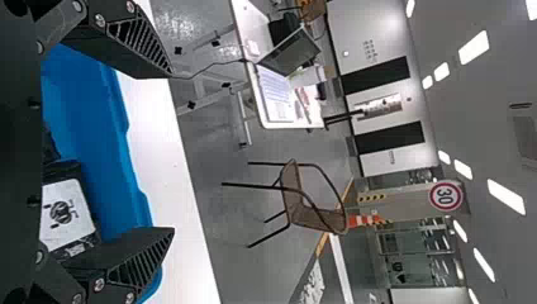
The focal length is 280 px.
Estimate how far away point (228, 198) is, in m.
2.007
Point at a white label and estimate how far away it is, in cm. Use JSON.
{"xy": [67, 224], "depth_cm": 29.4}
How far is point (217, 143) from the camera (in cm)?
202.9
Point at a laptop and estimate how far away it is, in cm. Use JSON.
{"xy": [295, 51], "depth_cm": 119.3}
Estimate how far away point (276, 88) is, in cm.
127.7
